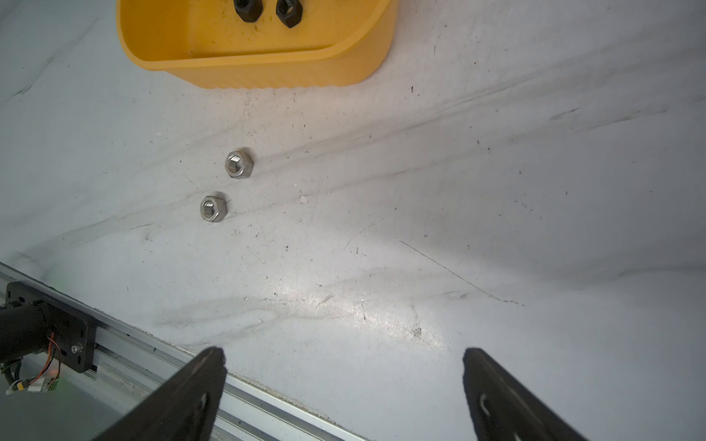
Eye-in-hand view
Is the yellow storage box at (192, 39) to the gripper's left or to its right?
left
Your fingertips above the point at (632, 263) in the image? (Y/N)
N
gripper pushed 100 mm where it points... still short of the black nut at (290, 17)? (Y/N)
Y
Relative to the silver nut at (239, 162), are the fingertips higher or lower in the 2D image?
lower
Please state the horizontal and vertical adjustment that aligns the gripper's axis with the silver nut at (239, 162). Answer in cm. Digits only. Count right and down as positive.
[-10.9, -2.4]
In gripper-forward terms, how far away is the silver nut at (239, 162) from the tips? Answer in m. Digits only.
0.187
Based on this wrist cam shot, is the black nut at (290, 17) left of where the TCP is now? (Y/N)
Y
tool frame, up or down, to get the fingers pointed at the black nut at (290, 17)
up
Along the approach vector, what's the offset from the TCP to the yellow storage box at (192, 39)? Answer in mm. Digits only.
257
